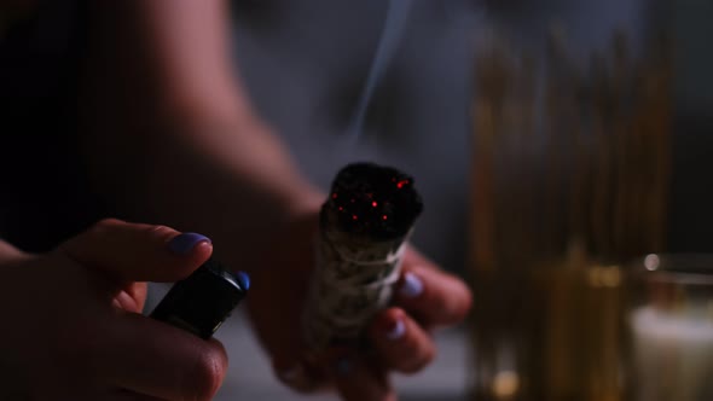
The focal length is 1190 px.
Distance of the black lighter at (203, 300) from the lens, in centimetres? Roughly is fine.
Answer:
45 cm.
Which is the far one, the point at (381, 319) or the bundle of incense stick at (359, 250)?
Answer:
The point at (381, 319).
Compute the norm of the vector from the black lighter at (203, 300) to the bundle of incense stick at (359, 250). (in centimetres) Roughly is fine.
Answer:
8 cm.
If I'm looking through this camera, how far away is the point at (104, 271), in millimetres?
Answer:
452 mm.
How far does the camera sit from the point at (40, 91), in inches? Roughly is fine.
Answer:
25 in.
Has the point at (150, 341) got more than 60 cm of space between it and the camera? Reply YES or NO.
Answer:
NO.
